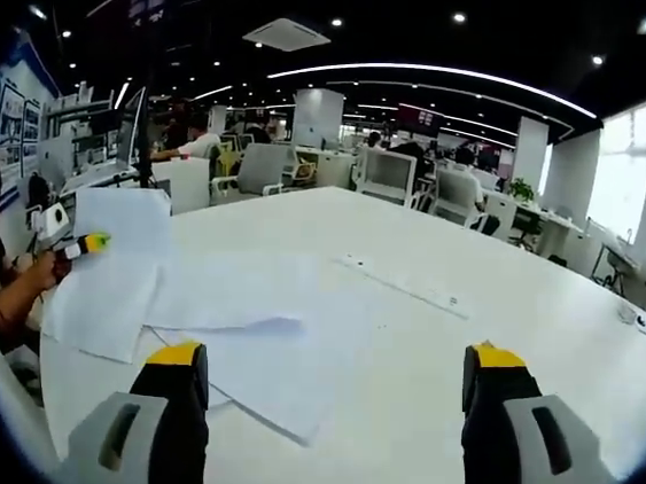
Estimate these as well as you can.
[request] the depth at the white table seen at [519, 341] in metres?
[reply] 0.279
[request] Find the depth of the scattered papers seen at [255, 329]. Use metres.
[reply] 0.290
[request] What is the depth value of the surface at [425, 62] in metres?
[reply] 2.964
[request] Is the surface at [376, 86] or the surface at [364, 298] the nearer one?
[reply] surface at [364, 298]
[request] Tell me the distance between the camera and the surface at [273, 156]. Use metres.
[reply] 2.083
